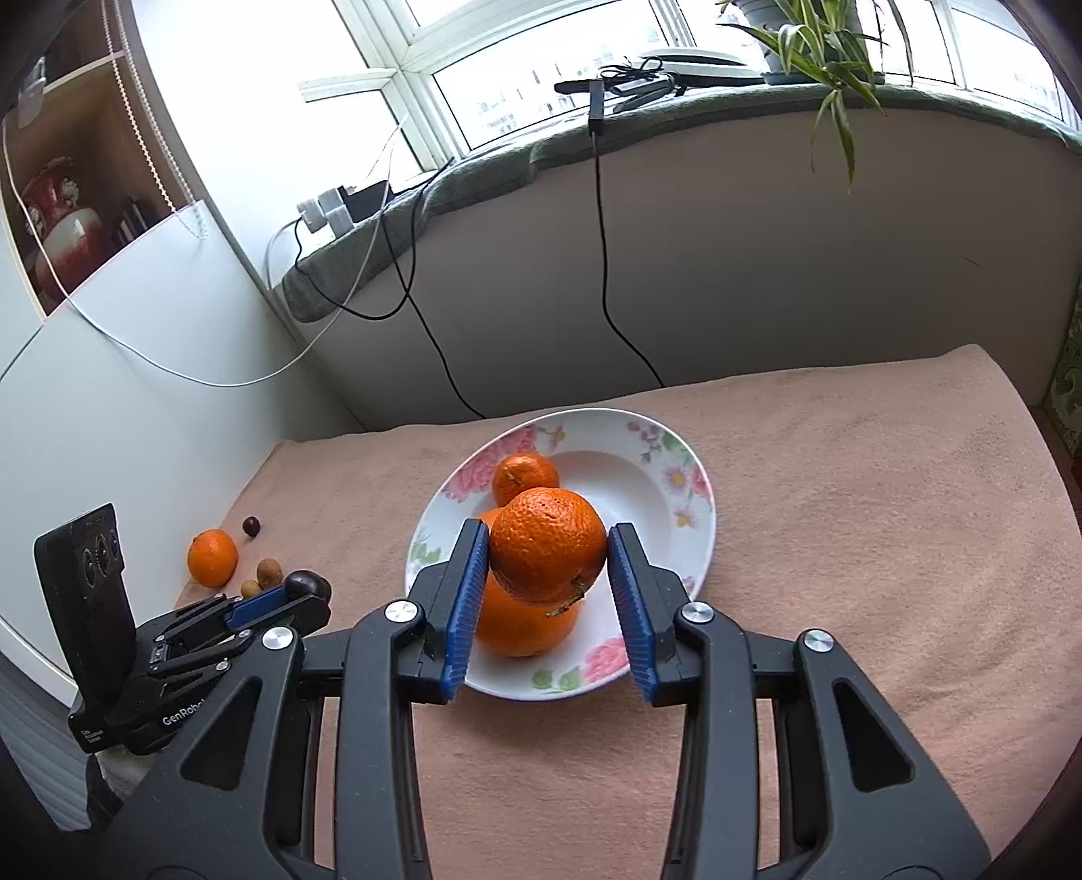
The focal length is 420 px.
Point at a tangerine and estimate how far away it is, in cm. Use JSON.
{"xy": [546, 542], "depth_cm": 10.8}
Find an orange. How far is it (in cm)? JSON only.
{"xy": [520, 472], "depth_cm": 24.3}
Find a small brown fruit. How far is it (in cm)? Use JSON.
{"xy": [268, 573], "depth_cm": 31.0}
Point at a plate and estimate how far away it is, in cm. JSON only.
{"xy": [625, 462], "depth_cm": 24.5}
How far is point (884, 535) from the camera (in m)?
0.16
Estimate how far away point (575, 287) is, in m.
0.40
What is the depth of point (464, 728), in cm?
17.5
